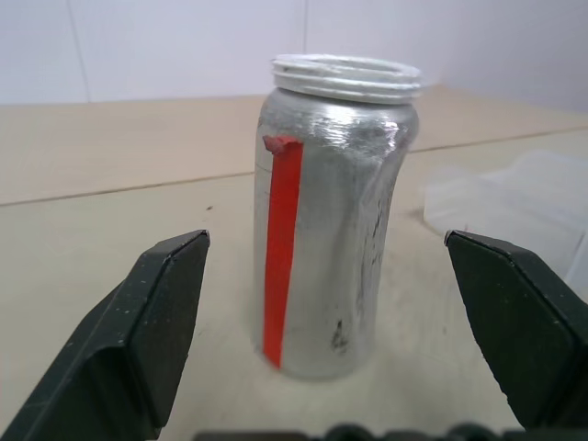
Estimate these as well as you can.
Can you tell how far the jar at (x=333, y=216) is from the camera? -> Depth: 112 mm.
Calculate the distance from point (x=363, y=379) to the jar at (x=333, y=216). -> Around 71 mm.
I want to know how far point (x=159, y=291) is from the camera. -> 67 mm from the camera.
